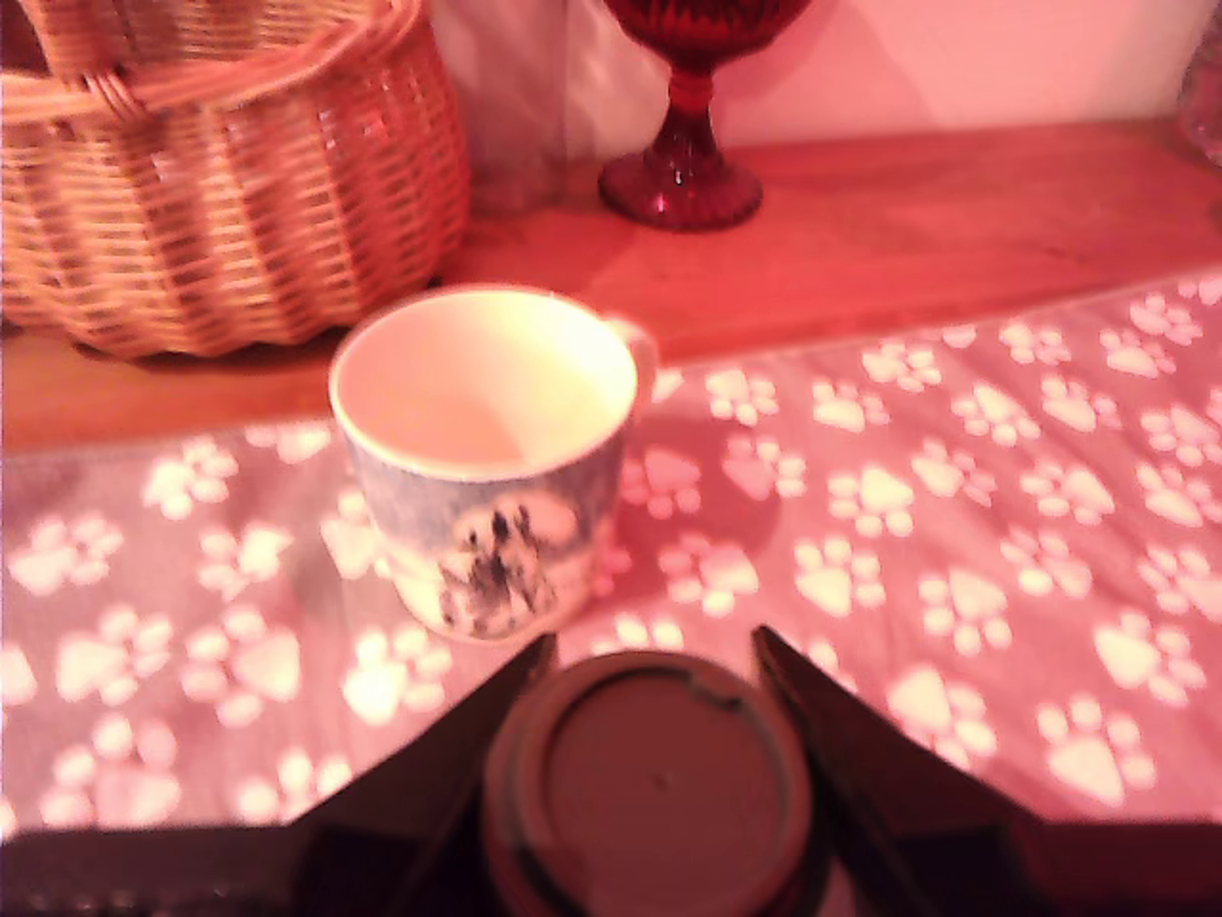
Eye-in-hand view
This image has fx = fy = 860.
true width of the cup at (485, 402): 8 centimeters
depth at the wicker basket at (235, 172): 29 centimeters
